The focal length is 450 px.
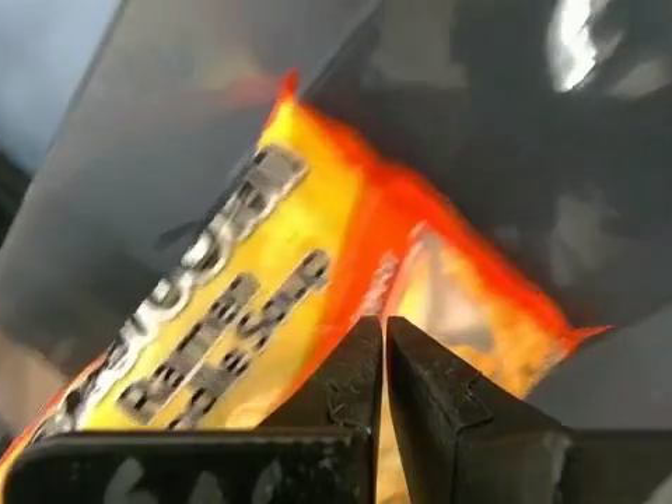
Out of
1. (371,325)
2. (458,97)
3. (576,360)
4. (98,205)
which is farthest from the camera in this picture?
(98,205)

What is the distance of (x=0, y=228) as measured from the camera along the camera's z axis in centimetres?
19.2

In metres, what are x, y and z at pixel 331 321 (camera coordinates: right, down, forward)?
(-0.001, 0.018, 0.116)

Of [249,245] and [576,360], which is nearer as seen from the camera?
[249,245]

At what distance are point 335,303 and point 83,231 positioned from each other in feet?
0.444

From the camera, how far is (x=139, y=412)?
110 millimetres

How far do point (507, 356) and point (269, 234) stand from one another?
7.2cm

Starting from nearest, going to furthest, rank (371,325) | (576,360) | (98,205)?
(371,325)
(576,360)
(98,205)

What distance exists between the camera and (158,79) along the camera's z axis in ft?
0.510

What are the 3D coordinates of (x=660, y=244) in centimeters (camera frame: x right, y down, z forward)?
(9.4, -0.2, 12.9)

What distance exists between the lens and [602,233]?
13.2 centimetres

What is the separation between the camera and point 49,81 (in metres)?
0.169

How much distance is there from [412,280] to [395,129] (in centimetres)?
4.8

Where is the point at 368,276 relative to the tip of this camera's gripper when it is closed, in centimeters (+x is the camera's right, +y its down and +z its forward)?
(-0.3, -1.4, 0.9)

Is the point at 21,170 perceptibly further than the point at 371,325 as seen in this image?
Yes

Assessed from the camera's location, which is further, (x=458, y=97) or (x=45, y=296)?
(x=45, y=296)

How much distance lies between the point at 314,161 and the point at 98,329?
6.11 inches

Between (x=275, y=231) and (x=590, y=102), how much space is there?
3.52 inches

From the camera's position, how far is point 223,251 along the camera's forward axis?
4.31 inches

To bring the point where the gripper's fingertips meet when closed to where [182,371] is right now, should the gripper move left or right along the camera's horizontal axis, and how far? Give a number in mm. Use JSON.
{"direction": "left", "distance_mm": 49}

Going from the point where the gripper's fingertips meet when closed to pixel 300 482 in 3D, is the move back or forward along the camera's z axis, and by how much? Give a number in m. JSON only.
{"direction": "back", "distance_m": 0.074}

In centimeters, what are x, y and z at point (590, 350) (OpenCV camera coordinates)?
(8.5, 3.3, 15.0)

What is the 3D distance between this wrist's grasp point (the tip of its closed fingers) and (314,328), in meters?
0.018

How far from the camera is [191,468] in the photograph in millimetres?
35

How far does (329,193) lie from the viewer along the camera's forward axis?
117 millimetres

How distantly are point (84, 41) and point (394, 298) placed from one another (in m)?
0.139

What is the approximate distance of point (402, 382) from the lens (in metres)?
0.083
